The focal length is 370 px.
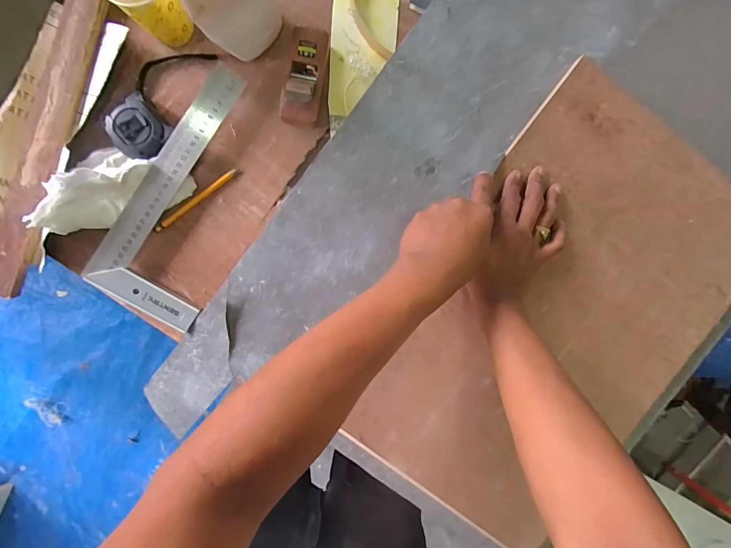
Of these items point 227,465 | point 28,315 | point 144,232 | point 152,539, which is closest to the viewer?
point 152,539

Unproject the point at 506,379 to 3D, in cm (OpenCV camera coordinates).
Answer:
(13.9, 10.4, 36.5)

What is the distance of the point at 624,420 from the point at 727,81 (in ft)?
1.558

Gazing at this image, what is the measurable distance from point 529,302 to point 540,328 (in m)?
0.037

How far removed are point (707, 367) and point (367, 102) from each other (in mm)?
1485

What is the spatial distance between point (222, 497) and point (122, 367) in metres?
1.316

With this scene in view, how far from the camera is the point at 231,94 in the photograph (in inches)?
17.27

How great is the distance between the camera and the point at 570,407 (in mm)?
313

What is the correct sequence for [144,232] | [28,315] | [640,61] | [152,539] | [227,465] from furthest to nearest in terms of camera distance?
1. [28,315]
2. [640,61]
3. [144,232]
4. [227,465]
5. [152,539]

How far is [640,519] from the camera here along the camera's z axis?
0.249 m

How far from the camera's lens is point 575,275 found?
0.484 metres

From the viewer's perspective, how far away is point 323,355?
28.3 cm

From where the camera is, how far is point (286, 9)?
45.7 centimetres

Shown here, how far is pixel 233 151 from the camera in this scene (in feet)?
1.546

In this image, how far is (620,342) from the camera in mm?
495

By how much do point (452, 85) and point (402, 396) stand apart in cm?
40.1

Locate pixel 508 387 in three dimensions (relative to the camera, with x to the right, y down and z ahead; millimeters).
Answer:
(139, 111, 361)

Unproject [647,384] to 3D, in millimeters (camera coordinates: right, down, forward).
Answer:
(381, 149, 501)

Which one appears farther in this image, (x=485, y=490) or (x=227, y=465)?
(x=485, y=490)

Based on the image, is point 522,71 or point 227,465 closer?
point 227,465

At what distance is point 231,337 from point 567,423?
381 mm

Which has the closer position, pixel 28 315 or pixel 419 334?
pixel 419 334

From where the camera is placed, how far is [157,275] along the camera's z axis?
47.8cm
